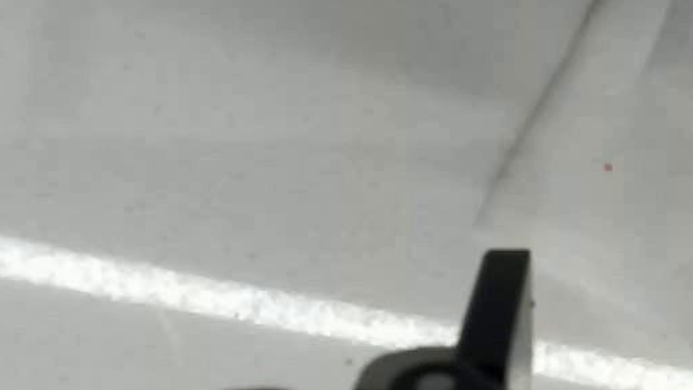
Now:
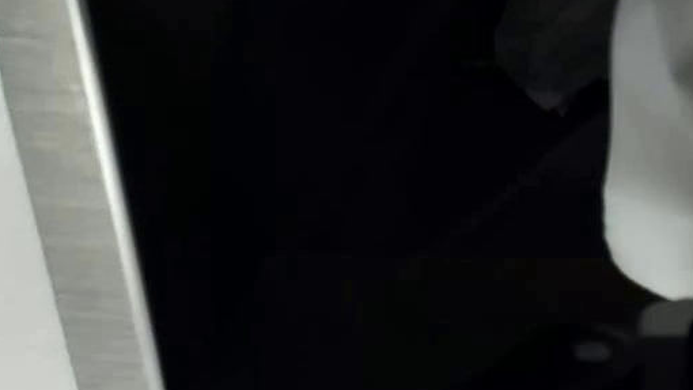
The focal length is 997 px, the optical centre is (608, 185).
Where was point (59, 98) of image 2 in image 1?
out of view
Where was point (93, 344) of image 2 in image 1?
out of view
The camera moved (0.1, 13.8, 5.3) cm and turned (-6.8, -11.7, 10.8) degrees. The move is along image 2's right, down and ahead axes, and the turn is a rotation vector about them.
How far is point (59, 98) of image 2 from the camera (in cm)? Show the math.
Match in image 1: out of view, so can't triangulate
Depth ≈ 19.2 cm
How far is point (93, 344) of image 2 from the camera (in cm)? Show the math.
Match in image 1: out of view, so can't triangulate
Depth ≈ 21.8 cm
